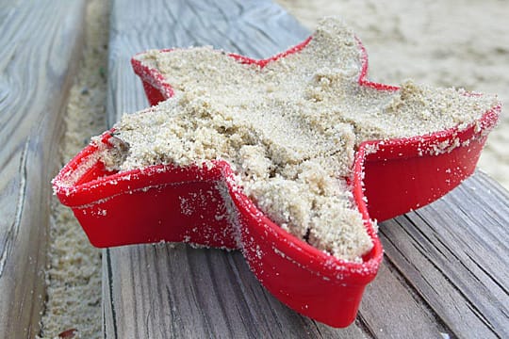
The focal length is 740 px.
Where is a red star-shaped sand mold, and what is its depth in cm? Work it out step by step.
Pixel: (230, 207)
Endpoints: (57, 188), (486, 136)
Size in pixels = √((486 - 57)² + (188 - 136)²) = 432 px
Real size ≈ 11.5 cm
Distance from the camera = focal length · real size / size in pixels = 740 · 11.5 / 432 = 19.7 cm
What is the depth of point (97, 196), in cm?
18.4
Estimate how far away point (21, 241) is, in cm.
21.5
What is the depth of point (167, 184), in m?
0.190
